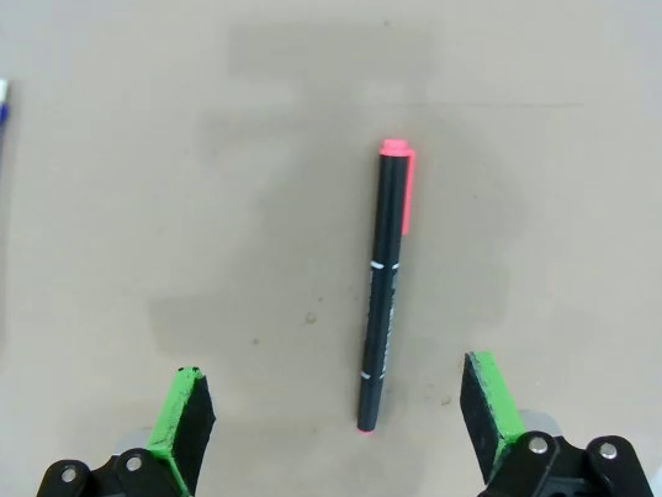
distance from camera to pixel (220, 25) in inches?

I'd estimate 5.8in.

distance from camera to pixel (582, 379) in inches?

I'd estimate 8.3in.

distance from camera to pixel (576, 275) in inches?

I'd estimate 7.5in.

